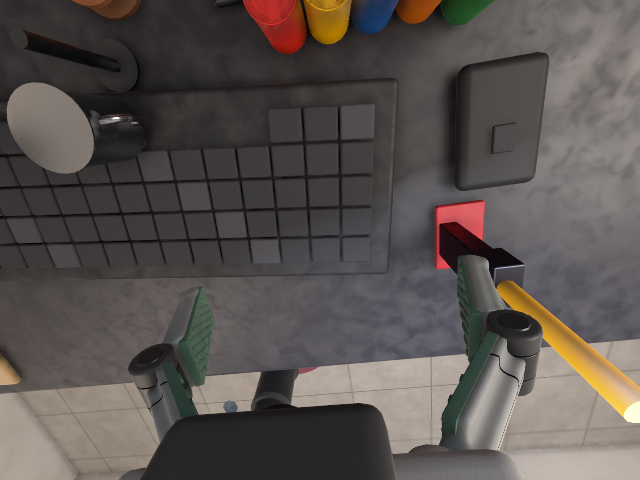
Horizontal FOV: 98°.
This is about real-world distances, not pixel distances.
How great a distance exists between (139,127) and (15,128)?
0.417ft

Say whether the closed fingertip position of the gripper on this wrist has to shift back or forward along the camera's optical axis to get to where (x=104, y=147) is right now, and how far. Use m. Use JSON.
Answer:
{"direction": "forward", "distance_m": 0.192}

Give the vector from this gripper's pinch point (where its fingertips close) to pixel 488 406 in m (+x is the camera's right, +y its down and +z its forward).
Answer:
(0.041, 0.017, -0.080)

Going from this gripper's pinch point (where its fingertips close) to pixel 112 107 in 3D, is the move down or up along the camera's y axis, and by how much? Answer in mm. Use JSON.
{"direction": "up", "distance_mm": 204}

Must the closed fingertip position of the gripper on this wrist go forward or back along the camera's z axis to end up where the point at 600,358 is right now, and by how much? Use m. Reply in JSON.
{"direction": "forward", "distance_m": 0.057}

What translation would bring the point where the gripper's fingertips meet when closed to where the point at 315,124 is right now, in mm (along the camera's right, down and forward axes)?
(-11, -199, 253)

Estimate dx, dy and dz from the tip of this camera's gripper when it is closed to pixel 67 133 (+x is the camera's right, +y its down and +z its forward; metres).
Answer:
(-0.298, -0.152, 0.166)

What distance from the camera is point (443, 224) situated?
0.465 meters

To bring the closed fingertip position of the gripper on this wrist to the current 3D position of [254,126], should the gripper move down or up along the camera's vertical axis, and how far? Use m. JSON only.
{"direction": "up", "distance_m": 0.201}

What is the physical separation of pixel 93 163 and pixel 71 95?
7.7 centimetres

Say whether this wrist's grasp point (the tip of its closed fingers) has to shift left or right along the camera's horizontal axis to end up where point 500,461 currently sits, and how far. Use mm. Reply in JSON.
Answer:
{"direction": "right", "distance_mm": 26}

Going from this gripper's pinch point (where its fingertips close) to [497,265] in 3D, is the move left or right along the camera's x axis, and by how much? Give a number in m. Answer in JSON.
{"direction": "right", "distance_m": 0.202}

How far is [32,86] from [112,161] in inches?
4.13

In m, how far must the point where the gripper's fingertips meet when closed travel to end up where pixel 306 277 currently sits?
0.387

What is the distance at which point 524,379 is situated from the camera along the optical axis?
0.093m

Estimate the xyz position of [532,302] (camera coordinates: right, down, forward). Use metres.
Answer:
(0.217, 0.064, 0.283)

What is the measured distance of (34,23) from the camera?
0.402 metres

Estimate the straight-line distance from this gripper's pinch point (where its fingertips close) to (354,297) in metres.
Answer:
0.410

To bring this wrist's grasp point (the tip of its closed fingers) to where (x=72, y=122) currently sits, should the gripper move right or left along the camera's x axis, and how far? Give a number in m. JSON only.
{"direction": "left", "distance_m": 0.288}

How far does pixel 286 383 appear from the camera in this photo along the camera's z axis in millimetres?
1031
